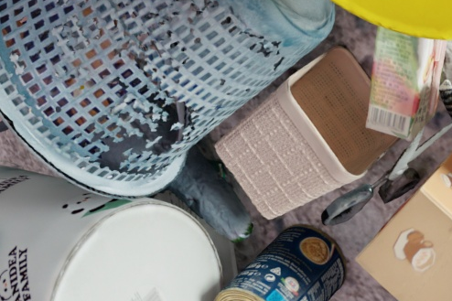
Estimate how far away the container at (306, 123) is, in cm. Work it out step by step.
Opposite edges: (233, 178), (370, 80)
Physical size ≈ 13.3 cm
Apparent size = √((370 − 233)² + (178 − 80)²) = 168 px
Focal length ≈ 840 px
Distance from the camera = focal length × physical size / apparent size = 840 × 13.3 / 168 = 66.5 cm
